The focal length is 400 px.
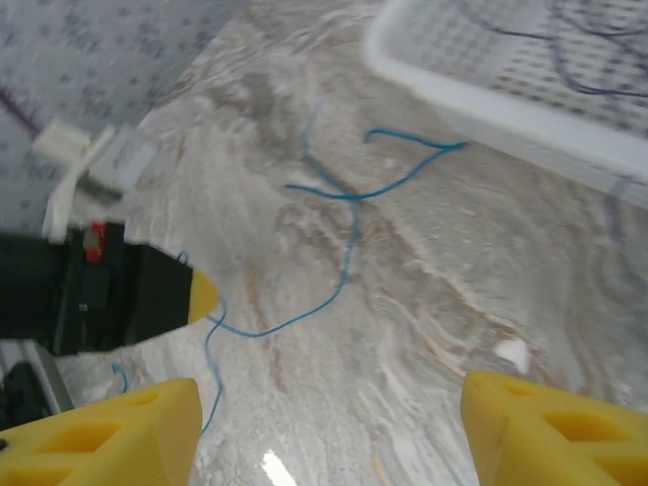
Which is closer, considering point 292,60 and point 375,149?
point 375,149

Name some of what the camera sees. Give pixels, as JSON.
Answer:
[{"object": "blue cable", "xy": [353, 230]}]

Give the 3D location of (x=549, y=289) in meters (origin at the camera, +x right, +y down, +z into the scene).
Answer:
(0.143, 0.029, 0.251)

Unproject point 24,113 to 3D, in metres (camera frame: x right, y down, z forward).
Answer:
(-0.381, -0.164, 0.496)

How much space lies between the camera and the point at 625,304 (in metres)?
0.232

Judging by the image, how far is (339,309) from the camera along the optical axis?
0.305 meters

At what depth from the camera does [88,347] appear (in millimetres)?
202

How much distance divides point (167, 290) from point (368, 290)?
0.474 feet

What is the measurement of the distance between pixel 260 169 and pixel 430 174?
0.173 meters

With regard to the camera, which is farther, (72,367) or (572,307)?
(72,367)

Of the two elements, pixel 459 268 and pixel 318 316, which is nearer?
pixel 459 268

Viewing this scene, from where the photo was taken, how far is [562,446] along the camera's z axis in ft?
0.197

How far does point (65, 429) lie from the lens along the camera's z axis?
0.230 feet

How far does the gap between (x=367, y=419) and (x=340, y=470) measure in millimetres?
37

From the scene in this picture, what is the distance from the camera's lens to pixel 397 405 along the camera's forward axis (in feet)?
0.858

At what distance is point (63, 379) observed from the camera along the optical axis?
0.399 metres

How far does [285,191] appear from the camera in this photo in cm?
37.6

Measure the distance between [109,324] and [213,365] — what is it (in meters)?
0.139
